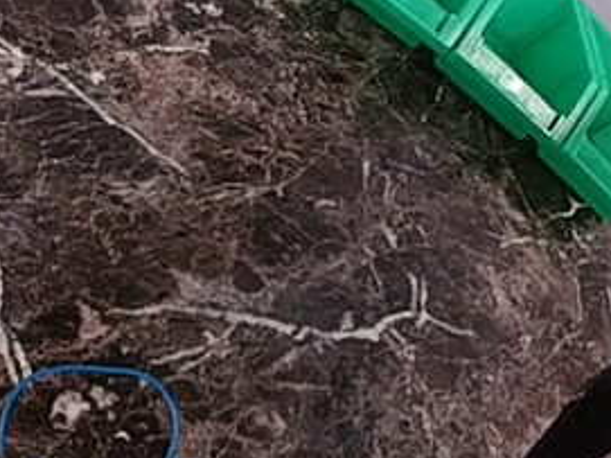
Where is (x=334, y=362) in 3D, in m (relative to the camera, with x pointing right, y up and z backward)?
(0.014, -0.062, -0.358)

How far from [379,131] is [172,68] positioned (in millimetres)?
149

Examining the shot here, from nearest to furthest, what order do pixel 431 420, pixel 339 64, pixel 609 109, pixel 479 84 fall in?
pixel 431 420, pixel 339 64, pixel 479 84, pixel 609 109

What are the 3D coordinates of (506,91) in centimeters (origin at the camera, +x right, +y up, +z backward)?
(14.7, 10.0, -54.9)

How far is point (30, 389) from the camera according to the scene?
0.255 meters

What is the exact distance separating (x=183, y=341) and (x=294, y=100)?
181 mm

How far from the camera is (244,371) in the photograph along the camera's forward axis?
0.321 metres

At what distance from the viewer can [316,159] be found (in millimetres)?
423

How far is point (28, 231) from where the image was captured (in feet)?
0.937

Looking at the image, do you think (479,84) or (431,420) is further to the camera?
(479,84)

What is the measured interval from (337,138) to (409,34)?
0.487ft

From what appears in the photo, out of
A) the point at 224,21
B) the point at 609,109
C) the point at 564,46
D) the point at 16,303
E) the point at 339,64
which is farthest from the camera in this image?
the point at 609,109

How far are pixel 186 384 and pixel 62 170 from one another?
102 mm

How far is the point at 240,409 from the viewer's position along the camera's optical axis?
0.310 metres

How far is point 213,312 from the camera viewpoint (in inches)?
12.82

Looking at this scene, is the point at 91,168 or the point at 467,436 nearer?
the point at 91,168

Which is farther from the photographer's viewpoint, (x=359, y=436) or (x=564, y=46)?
(x=564, y=46)

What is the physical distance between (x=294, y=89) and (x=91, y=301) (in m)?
0.202

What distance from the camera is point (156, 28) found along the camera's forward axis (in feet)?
1.284

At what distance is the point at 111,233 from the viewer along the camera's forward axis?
311 mm

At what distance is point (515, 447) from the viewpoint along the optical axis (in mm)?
416

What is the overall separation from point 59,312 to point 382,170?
0.777 ft

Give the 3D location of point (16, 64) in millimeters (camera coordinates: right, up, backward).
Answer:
(-126, 73, -319)
